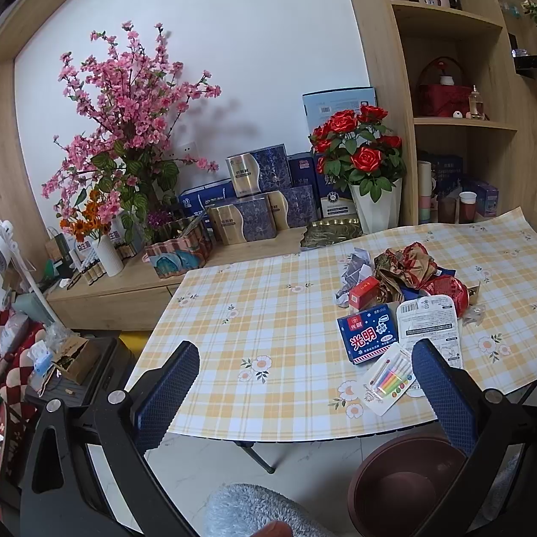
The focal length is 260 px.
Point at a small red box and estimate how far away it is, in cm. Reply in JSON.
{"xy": [363, 292], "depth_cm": 43.9}
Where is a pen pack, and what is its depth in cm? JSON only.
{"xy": [390, 377], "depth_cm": 36.7}
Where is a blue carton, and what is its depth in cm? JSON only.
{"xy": [365, 333], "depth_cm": 41.1}
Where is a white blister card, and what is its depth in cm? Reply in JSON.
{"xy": [431, 324], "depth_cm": 39.9}
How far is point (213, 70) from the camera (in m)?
0.82
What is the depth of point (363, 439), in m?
0.71
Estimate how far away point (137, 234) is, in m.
1.06
